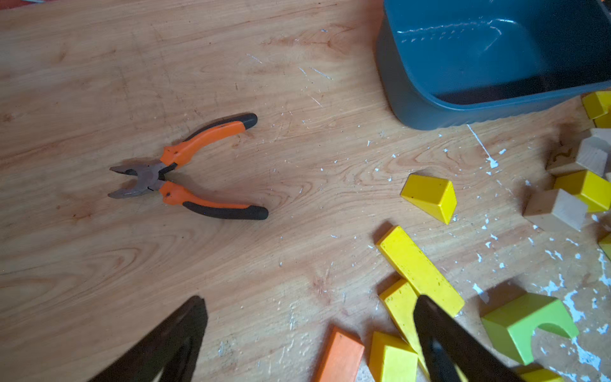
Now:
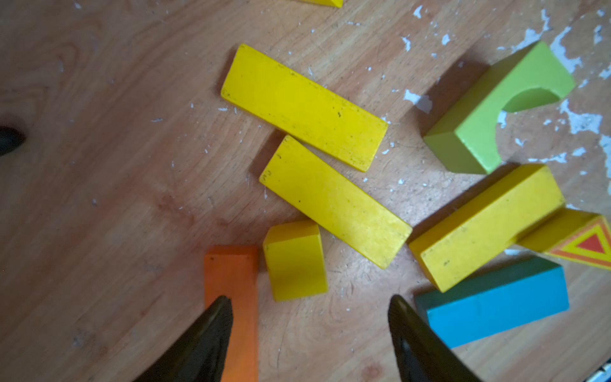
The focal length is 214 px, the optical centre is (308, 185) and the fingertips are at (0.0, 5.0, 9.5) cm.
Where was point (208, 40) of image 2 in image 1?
[375, 210]
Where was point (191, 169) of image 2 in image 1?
[340, 271]
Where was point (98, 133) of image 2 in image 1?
[301, 229]
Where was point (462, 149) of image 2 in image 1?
[510, 341]
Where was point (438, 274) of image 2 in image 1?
out of view
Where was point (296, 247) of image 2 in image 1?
[403, 356]
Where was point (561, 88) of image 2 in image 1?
[571, 332]
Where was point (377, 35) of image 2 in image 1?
[463, 246]
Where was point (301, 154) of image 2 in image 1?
[412, 296]
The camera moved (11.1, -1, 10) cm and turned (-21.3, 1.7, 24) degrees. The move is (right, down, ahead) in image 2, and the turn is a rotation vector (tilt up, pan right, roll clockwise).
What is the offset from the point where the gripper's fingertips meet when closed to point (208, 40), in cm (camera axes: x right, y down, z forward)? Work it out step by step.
In image 1: (375, 210)
Lens distortion: small
Corrected for the turn = (375, 210) rotated by (21.3, -1.7, -24) degrees = (359, 102)
Shift in x = 359 - 208 = 151 px
Pixels from centre = 359 - 308 = 51 px
Depth = (focal length · move right - pixels from centre · move ahead) / shift = (214 · 11.1 - 51 · 10) / 151 = (2375.4 - 510) / 151 = 1865.4 / 151 = 12.4 cm
Right of the camera ≈ -5.8 cm
Down from the camera ≈ -7.8 cm
Offset = (right, down, depth) - fingertips = (-5.8, -7.8, 12.4) - (0.0, 5.0, 9.5) = (-5.8, -12.8, 2.9) cm
If I closed now, would that point be between the fingertips? no
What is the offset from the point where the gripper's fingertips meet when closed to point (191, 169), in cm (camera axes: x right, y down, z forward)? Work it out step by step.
In image 1: (340, 271)
Lens distortion: small
Corrected for the turn = (340, 271) rotated by (21.3, -1.7, -24) degrees = (346, 172)
Shift in x = 346 - 191 = 155 px
Pixels from centre = 346 - 308 = 38 px
Depth = (focal length · move right - pixels from centre · move ahead) / shift = (214 · 11.1 - 38 · 10) / 155 = (2375.4 - 380) / 155 = 1995.4 / 155 = 12.9 cm
Right of the camera = (x - centre x) · depth / focal length = (191 - 308) · 12.9 / 214 = -7.1 cm
Down from the camera = (y - centre y) · depth / focal length = (169 - 185) · 12.9 / 214 = -1.0 cm
Offset = (right, down, depth) - fingertips = (-7.1, -1.0, 12.9) - (0.0, 5.0, 9.5) = (-7.1, -6.0, 3.4) cm
If I closed now, would that point be between the fingertips? no
